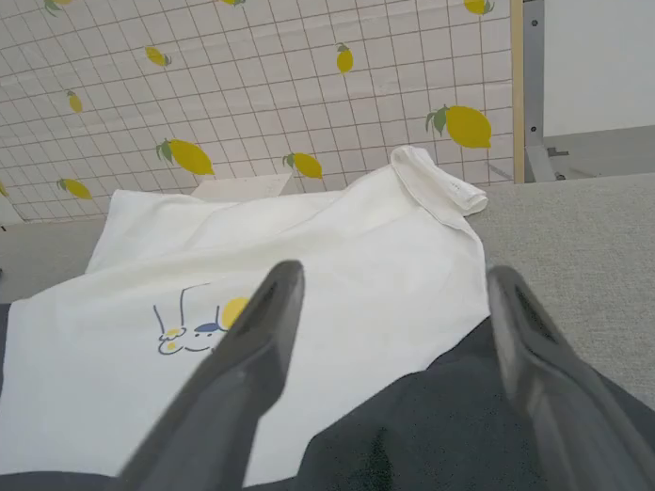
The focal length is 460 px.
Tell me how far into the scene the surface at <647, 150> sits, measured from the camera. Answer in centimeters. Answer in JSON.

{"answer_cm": 93.1}

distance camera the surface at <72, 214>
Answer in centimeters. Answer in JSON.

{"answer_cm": 120.8}

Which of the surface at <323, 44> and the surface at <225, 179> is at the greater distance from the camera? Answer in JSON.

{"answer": "surface at <225, 179>"}

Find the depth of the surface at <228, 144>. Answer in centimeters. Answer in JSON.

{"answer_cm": 97.9}

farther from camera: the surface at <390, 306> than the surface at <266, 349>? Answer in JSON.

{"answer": true}

